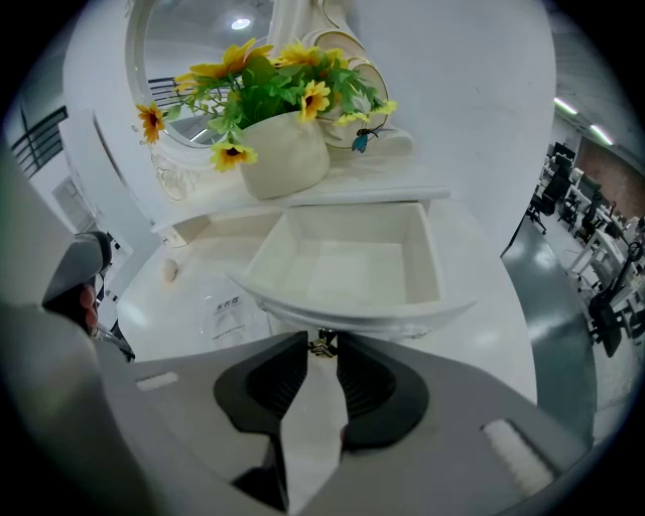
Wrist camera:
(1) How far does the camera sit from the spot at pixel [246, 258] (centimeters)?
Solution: About 24.4 centimeters
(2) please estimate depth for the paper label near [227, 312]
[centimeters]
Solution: About 17.9 centimeters
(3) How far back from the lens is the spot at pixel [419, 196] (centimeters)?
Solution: About 11.9 centimeters
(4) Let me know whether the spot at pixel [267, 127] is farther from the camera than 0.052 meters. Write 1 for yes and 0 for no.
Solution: 1
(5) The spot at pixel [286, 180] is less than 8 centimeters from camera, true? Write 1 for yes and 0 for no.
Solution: 0
